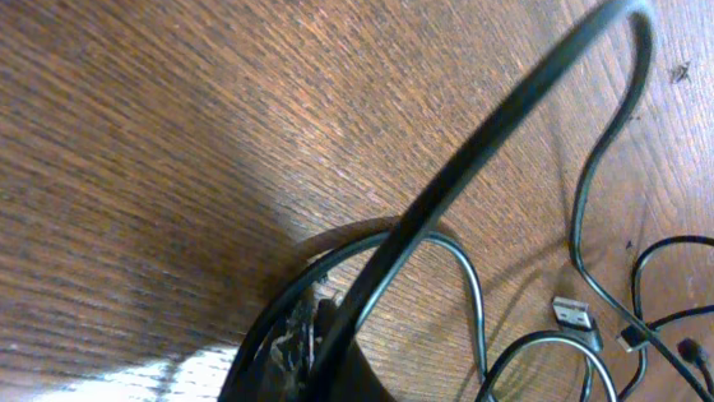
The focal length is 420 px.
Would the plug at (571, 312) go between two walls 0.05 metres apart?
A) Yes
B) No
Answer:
A
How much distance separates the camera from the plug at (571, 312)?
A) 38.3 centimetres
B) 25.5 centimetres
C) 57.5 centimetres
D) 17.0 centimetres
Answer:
D
